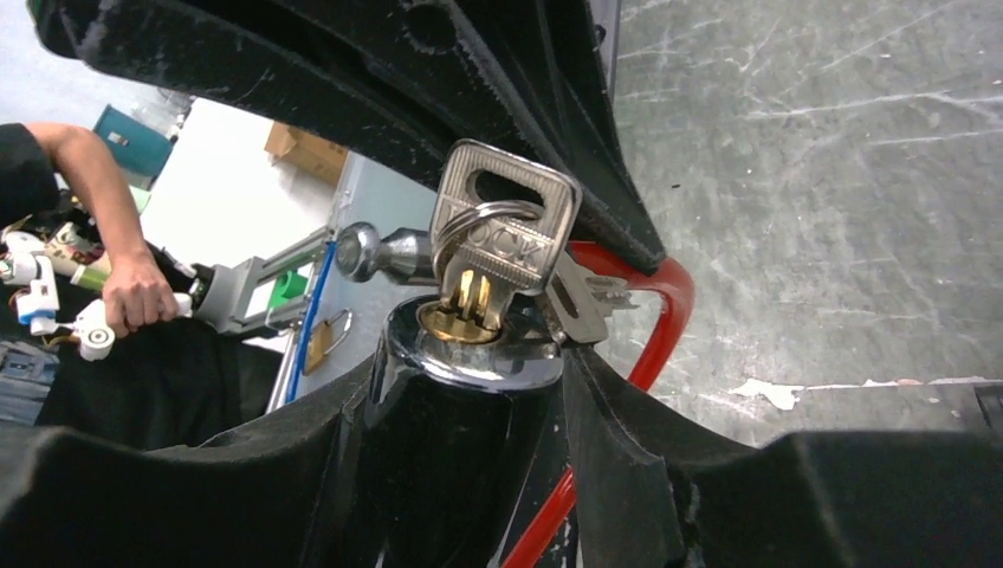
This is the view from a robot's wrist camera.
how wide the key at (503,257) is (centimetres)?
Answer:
3 cm, roughly.
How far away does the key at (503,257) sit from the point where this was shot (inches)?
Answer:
About 4 in.
